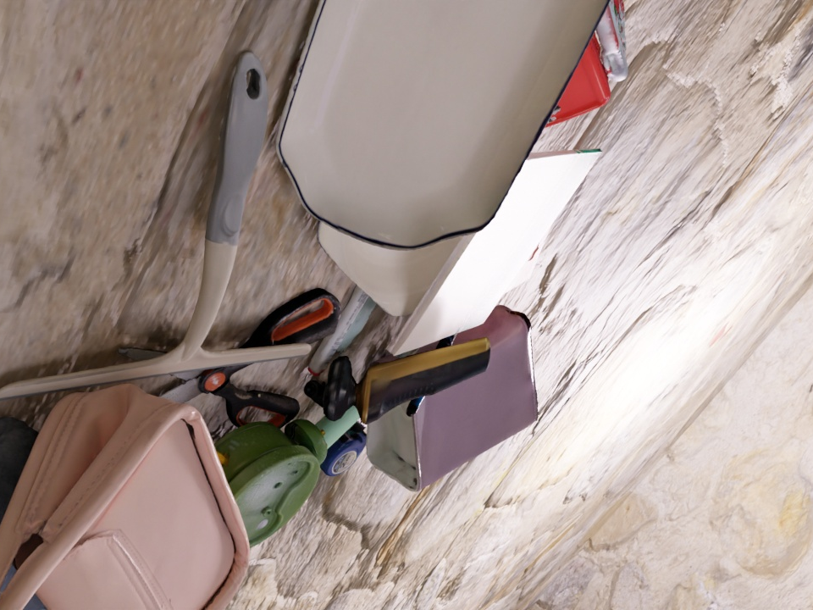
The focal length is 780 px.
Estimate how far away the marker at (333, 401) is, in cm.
79.5
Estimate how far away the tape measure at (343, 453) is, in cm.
85.9
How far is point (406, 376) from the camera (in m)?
0.687
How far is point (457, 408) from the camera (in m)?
0.802
